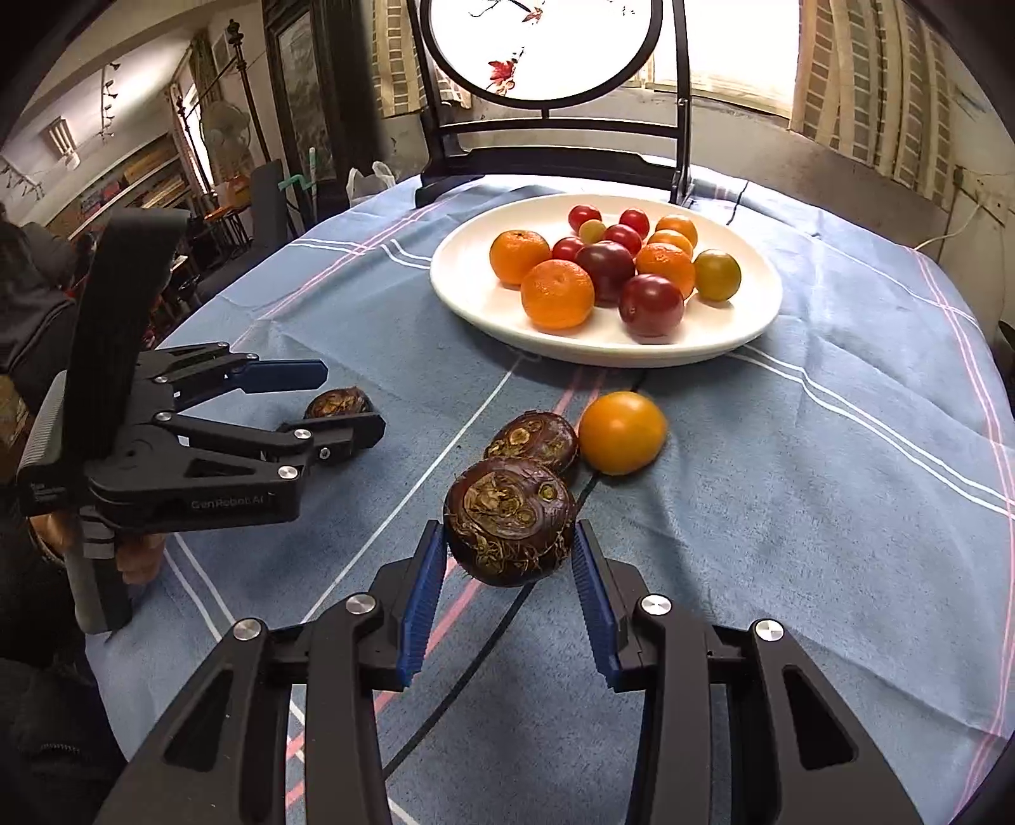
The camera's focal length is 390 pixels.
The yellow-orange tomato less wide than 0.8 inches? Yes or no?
No
